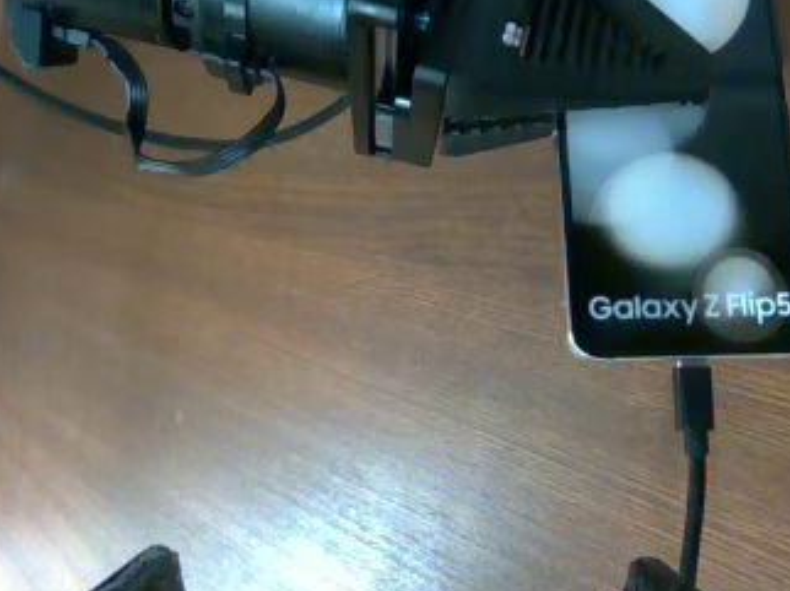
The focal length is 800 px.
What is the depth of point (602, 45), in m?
0.23
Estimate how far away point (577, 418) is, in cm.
29.7
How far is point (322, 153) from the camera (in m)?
0.42
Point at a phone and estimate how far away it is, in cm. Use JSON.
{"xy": [690, 290], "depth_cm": 22.7}
